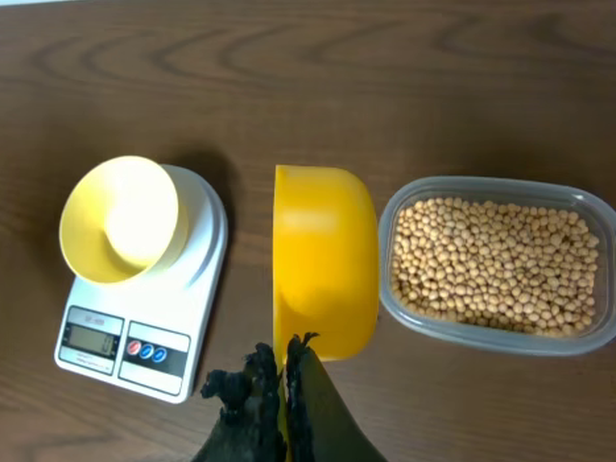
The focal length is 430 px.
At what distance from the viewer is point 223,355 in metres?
0.393

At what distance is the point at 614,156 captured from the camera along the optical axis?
38.9cm

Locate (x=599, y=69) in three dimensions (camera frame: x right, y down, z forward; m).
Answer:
(0.266, -0.148, 0.414)

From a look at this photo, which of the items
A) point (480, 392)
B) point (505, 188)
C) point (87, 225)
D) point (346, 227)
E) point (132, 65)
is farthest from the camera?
point (132, 65)

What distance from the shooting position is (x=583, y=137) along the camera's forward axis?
0.398 m

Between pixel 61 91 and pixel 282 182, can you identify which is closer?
pixel 282 182

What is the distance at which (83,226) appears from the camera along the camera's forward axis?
385mm

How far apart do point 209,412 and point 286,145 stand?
0.887ft

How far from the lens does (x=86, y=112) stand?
0.513m

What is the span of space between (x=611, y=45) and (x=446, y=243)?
26.6 cm

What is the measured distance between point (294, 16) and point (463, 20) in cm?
18.3

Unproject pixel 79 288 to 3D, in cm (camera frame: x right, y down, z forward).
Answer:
(-23.2, 5.8, 41.5)

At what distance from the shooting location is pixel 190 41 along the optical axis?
0.515 m

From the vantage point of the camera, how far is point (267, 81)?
477mm

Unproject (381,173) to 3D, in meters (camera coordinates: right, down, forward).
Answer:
(0.070, -0.055, 0.420)

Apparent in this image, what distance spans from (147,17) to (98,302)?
14.84 inches

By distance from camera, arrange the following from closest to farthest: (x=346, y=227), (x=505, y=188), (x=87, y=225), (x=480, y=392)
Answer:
(x=346, y=227) < (x=505, y=188) < (x=480, y=392) < (x=87, y=225)

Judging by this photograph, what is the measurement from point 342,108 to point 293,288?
0.370m

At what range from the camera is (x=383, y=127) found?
17.11 inches

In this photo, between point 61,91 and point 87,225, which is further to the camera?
point 61,91

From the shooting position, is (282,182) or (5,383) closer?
(282,182)

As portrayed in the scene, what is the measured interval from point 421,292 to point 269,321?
0.142m

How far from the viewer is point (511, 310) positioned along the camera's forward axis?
1.035 ft
